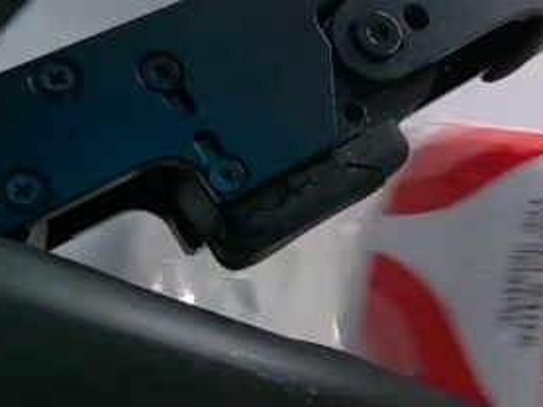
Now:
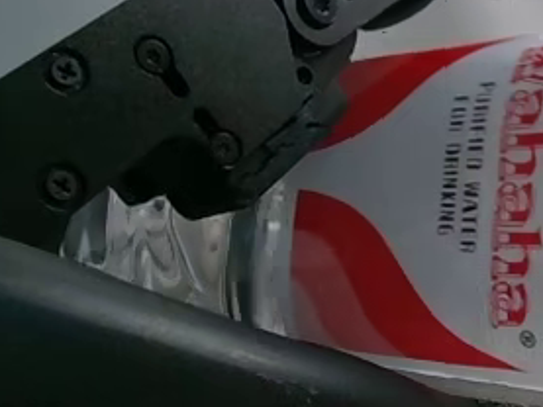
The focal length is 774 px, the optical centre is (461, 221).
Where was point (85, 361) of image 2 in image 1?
on the gripper
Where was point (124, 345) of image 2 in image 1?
on the gripper
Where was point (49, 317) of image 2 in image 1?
on the gripper
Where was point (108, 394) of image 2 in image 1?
on the gripper
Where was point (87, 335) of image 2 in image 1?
on the gripper
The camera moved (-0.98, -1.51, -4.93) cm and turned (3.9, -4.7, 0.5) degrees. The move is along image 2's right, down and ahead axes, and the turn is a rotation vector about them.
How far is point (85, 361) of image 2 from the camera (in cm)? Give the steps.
Same point in image 1: it moves with the camera, so can't triangulate
Estimated depth ≈ 5.3 cm
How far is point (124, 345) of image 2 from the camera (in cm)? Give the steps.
Same point in image 1: it moves with the camera, so can't triangulate
Estimated depth ≈ 5.5 cm
